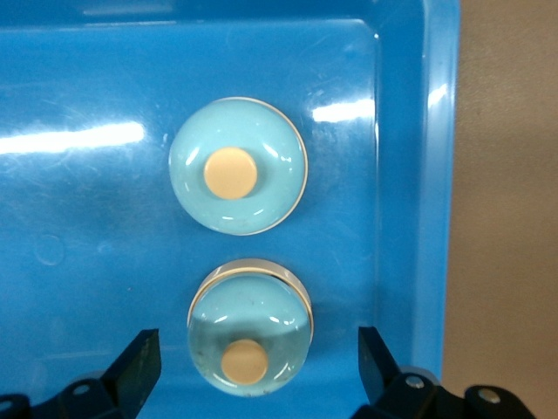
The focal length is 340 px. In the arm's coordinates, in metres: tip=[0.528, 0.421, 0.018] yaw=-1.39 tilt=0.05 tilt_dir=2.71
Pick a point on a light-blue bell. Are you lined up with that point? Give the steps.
Light-blue bell: pixel (250, 327)
Where the gripper would land: (258, 333)
Error right in the picture ≈ -0.002 m
Error up in the picture ≈ 0.013 m
Picture right, in the arm's axes = (cos(yaw), sin(yaw)) = (cos(-1.39), sin(-1.39)) = (0.180, -0.984)
Picture up, in the arm's axes = (-sin(yaw), cos(yaw)) = (0.984, 0.180)
Move = error right × picture right + error up × picture up = -0.002 × (0.180, -0.984) + 0.013 × (0.984, 0.180) = (0.012, 0.004) m
Goal = tip + move = (0.528, 0.421) + (0.012, 0.004) = (0.540, 0.425) m
Distance to move = √(0.012² + 0.004²) = 0.013 m
Lined up (within 0.02 m)? 0.013 < 0.02, so yes
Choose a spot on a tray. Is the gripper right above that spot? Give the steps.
Tray: pixel (418, 175)
Where the gripper would land: (258, 333)
Error right in the picture ≈ 0.070 m
Error up in the picture ≈ 0.077 m
Picture right, in the arm's axes = (cos(yaw), sin(yaw)) = (cos(-1.39), sin(-1.39)) = (0.180, -0.984)
Picture up, in the arm's axes = (-sin(yaw), cos(yaw)) = (0.984, 0.180)
Move = error right × picture right + error up × picture up = 0.070 × (0.180, -0.984) + 0.077 × (0.984, 0.180) = (0.088, -0.055) m
Goal = tip + move = (0.528, 0.421) + (0.088, -0.055) = (0.616, 0.366) m
Distance to move = √(0.088² + (-0.055)²) = 0.104 m
Lined up (within 0.02 m)? 0.104 ≥ 0.02, so no
